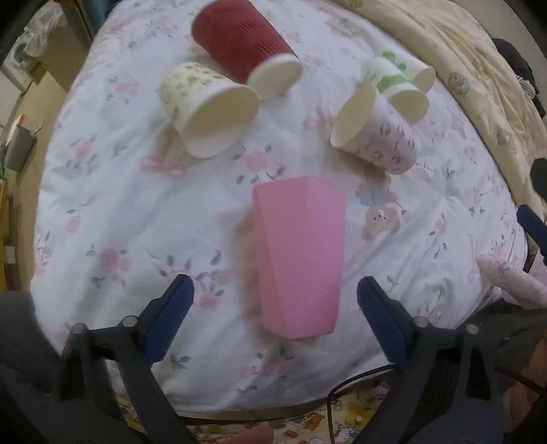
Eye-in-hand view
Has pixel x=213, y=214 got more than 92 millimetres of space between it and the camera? yes
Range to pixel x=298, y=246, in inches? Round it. 5
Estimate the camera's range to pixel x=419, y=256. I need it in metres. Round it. 0.18
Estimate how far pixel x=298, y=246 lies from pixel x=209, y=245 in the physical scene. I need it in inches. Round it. 3
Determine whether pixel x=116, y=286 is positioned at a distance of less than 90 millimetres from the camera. no
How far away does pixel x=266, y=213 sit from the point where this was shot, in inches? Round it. 5
